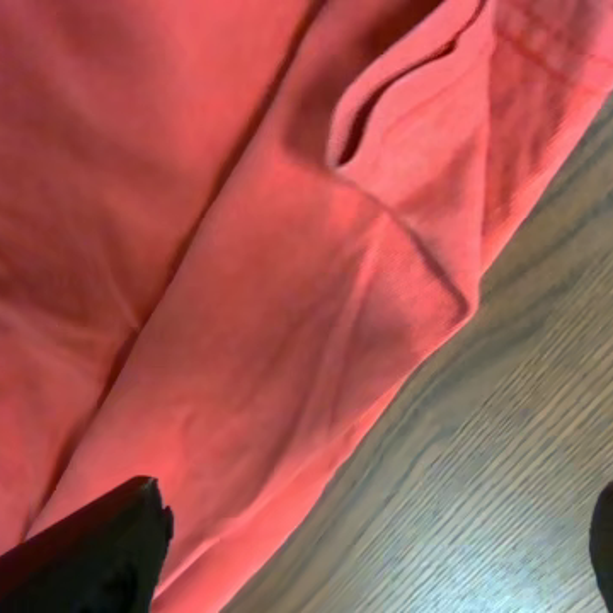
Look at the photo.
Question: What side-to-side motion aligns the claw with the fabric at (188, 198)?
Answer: left by 2.2 inches

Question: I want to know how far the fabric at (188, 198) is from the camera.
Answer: 6.4 inches

